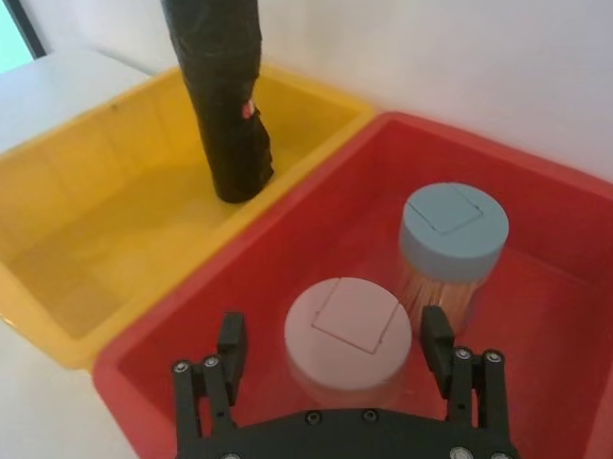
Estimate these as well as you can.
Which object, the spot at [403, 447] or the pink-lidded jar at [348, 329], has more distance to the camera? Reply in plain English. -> Comparing the spot at [403, 447] with the pink-lidded jar at [348, 329], the object at greater depth is the pink-lidded jar at [348, 329].
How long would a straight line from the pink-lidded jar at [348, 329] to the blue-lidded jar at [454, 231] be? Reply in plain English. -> Straight-line distance, the pink-lidded jar at [348, 329] to the blue-lidded jar at [454, 231]: 3in.
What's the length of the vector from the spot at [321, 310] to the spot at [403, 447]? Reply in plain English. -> The distance from the spot at [321, 310] to the spot at [403, 447] is 3in.
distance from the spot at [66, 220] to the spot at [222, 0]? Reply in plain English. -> Taking depth into account, the spot at [66, 220] and the spot at [222, 0] are 8in apart.
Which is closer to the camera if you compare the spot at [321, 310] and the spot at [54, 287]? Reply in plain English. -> Measured from the camera, the closer of the spot at [321, 310] and the spot at [54, 287] is the spot at [321, 310].
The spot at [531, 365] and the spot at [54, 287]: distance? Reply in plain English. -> A string stretched from the spot at [531, 365] to the spot at [54, 287] would measure 12in.
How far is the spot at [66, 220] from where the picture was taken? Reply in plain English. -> The camera sees the spot at [66, 220] at a depth of 13in.
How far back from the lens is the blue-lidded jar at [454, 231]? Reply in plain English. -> The blue-lidded jar at [454, 231] sits 8in from the camera.
